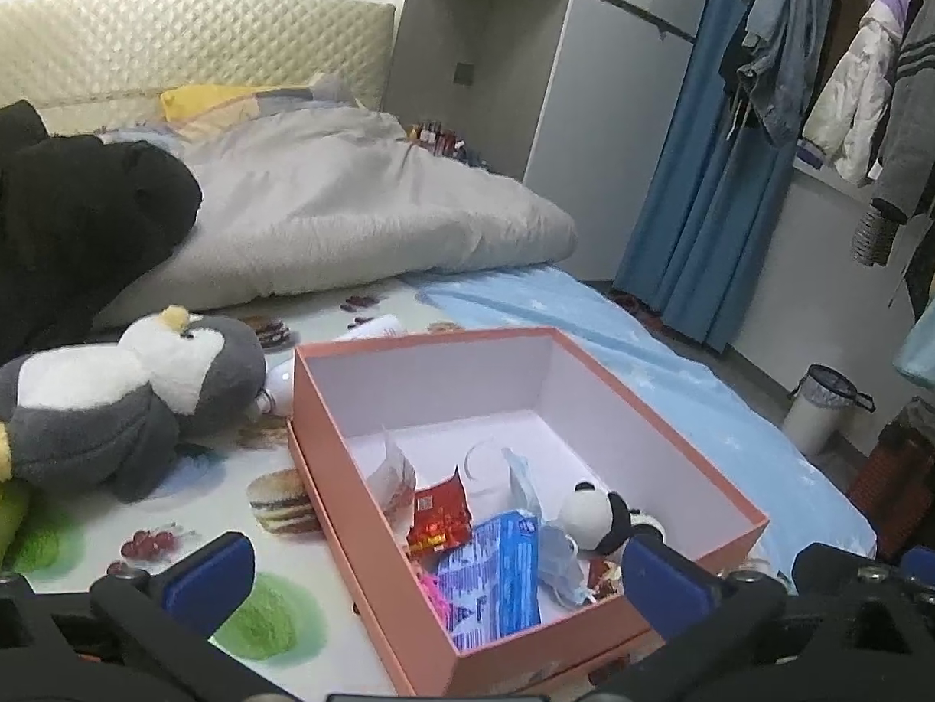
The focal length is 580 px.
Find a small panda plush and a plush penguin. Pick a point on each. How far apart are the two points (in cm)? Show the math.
Small panda plush: at (600, 520), depth ≈ 50.0 cm
Plush penguin: at (68, 417), depth ≈ 40.6 cm
Gap in the image plane ≈ 46.5 cm
Depth gap = 50.0 - 40.6 = 9.4 cm
Total distance = √(gap in the image plane² + depth gap²) = √(46.5² + 9.4²) = 47.4 cm
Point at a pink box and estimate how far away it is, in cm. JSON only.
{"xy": [455, 396], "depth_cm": 64.4}
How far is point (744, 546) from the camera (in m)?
0.42
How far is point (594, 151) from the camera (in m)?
2.04
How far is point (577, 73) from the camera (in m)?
1.77
